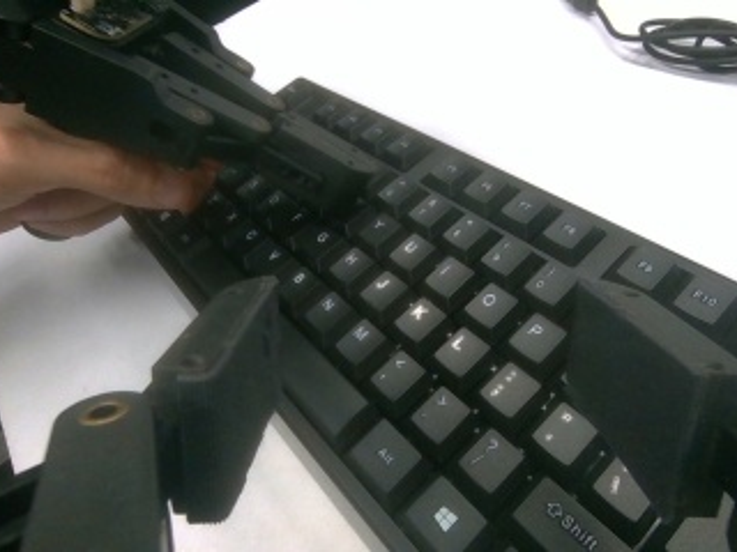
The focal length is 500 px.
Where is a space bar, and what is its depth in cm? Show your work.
Position in the image: (328, 396)
Edges: (296, 404), (333, 367)
Apparent size = √((333 − 296)² + (404 − 367)²) = 52 px
Physical size ≈ 1.7 cm
Depth = focal length × physical size / apparent size = 500 × 1.7 / 52 = 16.3 cm
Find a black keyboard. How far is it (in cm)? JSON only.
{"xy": [431, 279], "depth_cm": 17.6}
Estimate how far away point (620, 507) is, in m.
0.121
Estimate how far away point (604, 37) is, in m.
0.283
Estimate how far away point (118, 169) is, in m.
0.179
